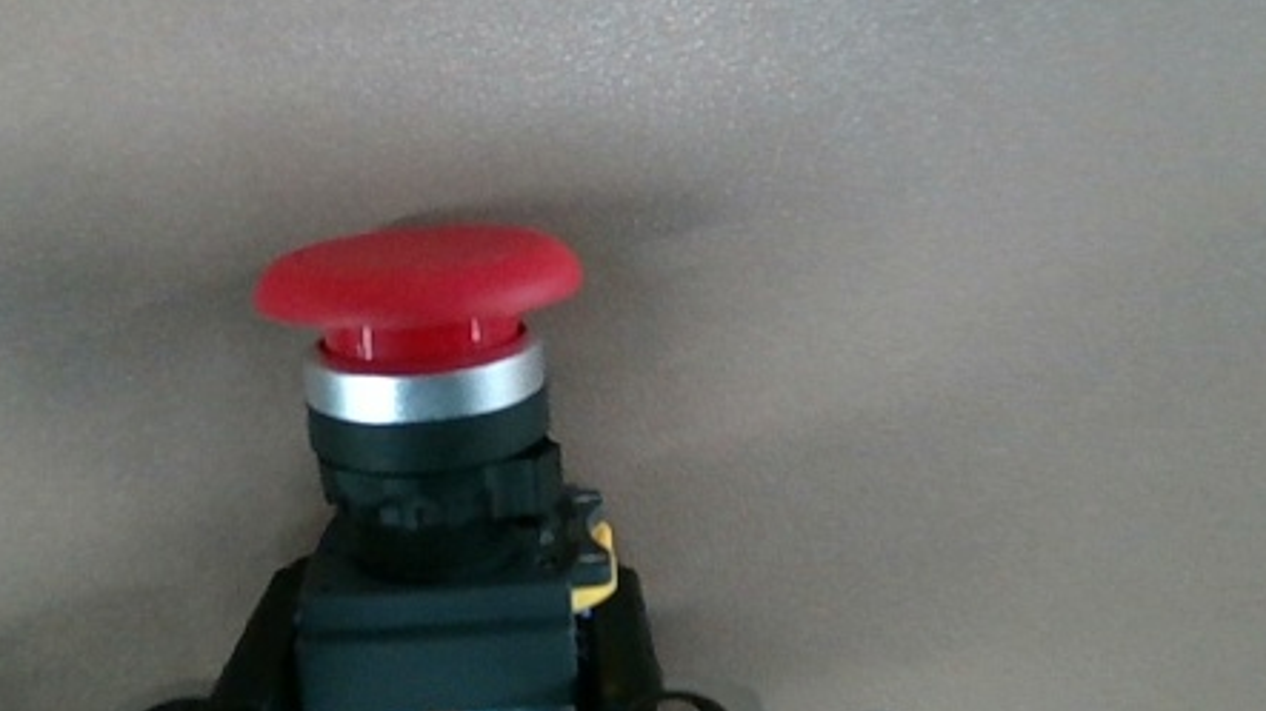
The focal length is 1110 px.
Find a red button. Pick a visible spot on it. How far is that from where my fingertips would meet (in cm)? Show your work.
Where the fingertips would meet: at (453, 626), depth ≈ 16.4 cm
Red button: at (435, 298), depth ≈ 12.7 cm
Ahead = object depth - fingertip depth = 12.7 - 16.4 = -3.7 cm
Right of the fingertips ≈ 0.0 cm
Down from the fingertips ≈ -5.1 cm
Distance = sqrt(ahead^2 + right^2 + down^2) = sqrt((-3.7)^2 + 0.0^2 + (-5.1)^2) = 6.3 cm
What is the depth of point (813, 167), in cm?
15.4
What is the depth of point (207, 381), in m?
0.155
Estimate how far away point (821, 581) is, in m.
0.160
